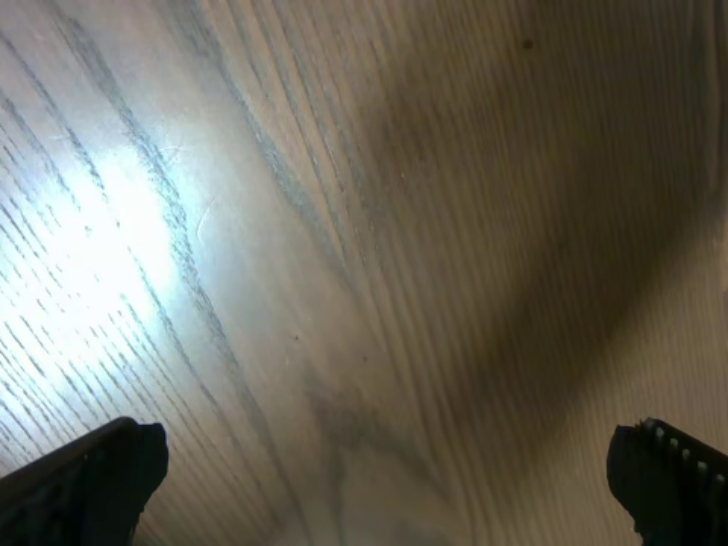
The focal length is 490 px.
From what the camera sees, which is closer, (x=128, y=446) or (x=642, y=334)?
(x=128, y=446)

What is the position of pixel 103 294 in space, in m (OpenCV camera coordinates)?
(-0.115, 0.010, 0.223)

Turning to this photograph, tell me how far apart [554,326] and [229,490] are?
19.3cm

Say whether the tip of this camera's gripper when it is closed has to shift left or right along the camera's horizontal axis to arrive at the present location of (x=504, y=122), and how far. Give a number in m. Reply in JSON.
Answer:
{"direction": "right", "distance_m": 0.057}

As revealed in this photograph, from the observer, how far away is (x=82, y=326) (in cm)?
22.8

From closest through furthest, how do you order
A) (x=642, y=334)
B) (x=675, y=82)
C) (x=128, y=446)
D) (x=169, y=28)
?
1. (x=128, y=446)
2. (x=169, y=28)
3. (x=675, y=82)
4. (x=642, y=334)

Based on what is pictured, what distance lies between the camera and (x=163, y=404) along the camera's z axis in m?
0.245

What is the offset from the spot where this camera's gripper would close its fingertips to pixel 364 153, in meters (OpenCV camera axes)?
(-0.004, -0.085, 0.117)

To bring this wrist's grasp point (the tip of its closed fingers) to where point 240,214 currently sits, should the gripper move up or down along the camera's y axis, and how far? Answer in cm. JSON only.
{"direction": "up", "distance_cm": 5.9}

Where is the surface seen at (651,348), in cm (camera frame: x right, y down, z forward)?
(15.8, 4.1, 26.2)

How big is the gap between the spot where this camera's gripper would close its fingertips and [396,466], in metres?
0.192

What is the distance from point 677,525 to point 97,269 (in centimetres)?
22.3

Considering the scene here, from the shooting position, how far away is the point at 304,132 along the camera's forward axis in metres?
0.207

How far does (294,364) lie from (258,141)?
0.107m

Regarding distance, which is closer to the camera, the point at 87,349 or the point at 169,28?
the point at 169,28

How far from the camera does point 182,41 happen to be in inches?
7.53

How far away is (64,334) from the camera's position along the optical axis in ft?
0.748

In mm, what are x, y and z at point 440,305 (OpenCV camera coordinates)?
(38, 16, 241)

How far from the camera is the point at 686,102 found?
0.217 meters

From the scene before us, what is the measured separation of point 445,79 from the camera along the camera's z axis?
0.204 m

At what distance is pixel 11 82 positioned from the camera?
0.628 feet

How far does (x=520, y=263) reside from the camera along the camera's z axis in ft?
0.776

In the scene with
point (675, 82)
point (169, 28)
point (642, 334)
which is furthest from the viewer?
point (642, 334)

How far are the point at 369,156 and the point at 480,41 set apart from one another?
6.6 centimetres

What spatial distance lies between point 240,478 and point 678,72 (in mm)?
293

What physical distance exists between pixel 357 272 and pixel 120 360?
11.8cm

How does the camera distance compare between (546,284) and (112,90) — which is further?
(546,284)
